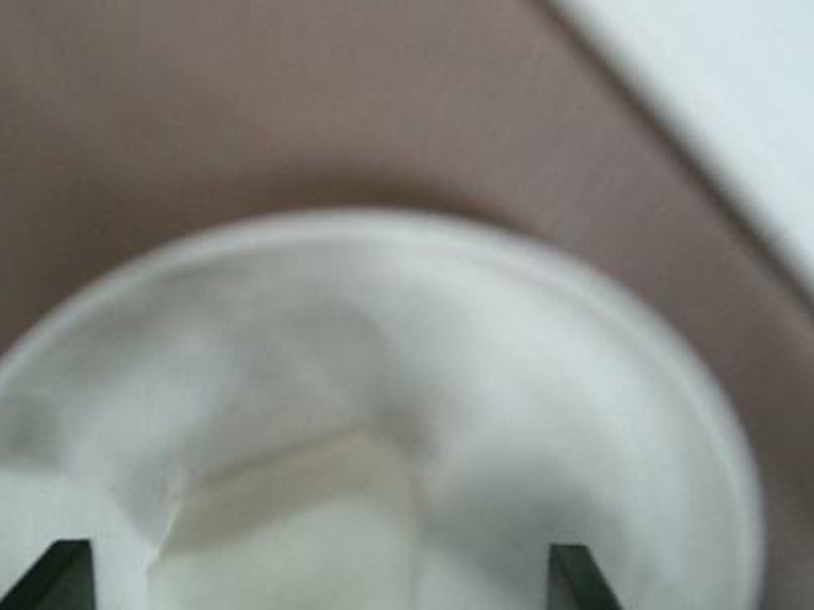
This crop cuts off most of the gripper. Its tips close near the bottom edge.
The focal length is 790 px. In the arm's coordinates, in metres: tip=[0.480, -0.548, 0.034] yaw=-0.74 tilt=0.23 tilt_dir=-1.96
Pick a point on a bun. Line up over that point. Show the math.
Bun: pixel (291, 558)
Spot straight below the gripper: (319, 557)
Gap right in the image ≈ -0.006 m
Gap up in the image ≈ 0.000 m
Image right, in the arm's axes = (cos(yaw), sin(yaw)) = (cos(-0.74), sin(-0.74)) = (0.738, -0.674)
Image up, in the arm's axes = (-sin(yaw), cos(yaw)) = (0.674, 0.738)
Move = gap right · image right + gap up · image up = -0.006 · (0.738, -0.674) + 0.000 · (0.674, 0.738) = (-0.004, 0.004) m
Goal = tip + move = (0.480, -0.548) + (-0.004, 0.004) = (0.476, -0.544) m
Distance to move = √((-0.004)² + 0.004²) = 0.006 m
Lined up before the move (within 0.02 m)? 0.006 < 0.02, so yes
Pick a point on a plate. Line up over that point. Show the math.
Plate: pixel (528, 390)
Spot straight below the gripper: (319, 557)
Gap right in the image ≈ 0.050 m
Gap up in the image ≈ 0.032 m
Image right, in the arm's axes = (cos(yaw), sin(yaw)) = (cos(-0.74), sin(-0.74)) = (0.738, -0.674)
Image up, in the arm's axes = (-sin(yaw), cos(yaw)) = (0.674, 0.738)
Move = gap right · image right + gap up · image up = 0.050 · (0.738, -0.674) + 0.032 · (0.674, 0.738) = (0.058, -0.010) m
Goal = tip + move = (0.480, -0.548) + (0.058, -0.010) = (0.538, -0.558) m
Distance to move = √(0.058² + (-0.010)²) = 0.059 m
Lined up before the move (within 0.02 m)? 0.059 ≥ 0.02, so no
